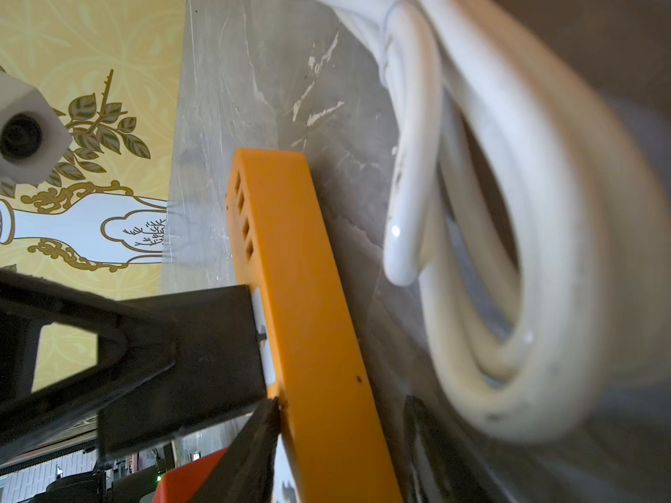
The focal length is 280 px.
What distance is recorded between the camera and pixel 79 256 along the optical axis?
472 mm

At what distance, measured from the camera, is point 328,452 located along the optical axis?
0.280 feet

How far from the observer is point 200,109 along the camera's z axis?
0.978 feet

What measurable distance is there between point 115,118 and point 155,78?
7.9 cm

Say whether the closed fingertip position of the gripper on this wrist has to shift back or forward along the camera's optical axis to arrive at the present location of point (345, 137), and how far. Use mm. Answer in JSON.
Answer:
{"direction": "forward", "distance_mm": 29}

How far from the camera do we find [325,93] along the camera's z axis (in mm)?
135

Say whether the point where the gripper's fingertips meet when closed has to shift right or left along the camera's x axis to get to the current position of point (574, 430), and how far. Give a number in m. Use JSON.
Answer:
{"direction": "right", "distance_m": 0.054}

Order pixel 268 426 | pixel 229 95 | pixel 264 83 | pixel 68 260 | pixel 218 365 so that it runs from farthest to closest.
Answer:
pixel 68 260
pixel 229 95
pixel 264 83
pixel 218 365
pixel 268 426

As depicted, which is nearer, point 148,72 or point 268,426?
point 268,426

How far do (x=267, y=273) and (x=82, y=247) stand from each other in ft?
1.763

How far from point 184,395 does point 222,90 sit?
232 mm

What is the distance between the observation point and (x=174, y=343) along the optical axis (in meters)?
0.106

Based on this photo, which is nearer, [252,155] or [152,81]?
[252,155]

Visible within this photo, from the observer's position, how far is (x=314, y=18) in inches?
5.62

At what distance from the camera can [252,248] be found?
11.8 centimetres

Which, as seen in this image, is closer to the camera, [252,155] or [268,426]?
[268,426]

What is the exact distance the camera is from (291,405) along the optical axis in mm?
87

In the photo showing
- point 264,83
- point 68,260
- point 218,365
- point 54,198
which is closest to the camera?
point 218,365

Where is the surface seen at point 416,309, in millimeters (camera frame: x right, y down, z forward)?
(27, 19, 96)

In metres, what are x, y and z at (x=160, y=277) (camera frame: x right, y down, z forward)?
(-0.338, 0.048, 0.544)

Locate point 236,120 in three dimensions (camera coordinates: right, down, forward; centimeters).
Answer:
(-7.7, -9.6, 22.1)

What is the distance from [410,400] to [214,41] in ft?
1.045

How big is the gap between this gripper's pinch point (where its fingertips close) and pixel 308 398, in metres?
0.013

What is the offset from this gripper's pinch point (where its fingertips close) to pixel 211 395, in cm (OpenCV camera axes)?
(-4.7, -0.1, 1.0)

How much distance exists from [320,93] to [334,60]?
0.014 meters

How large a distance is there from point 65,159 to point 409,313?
535 millimetres

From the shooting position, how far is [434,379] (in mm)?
90
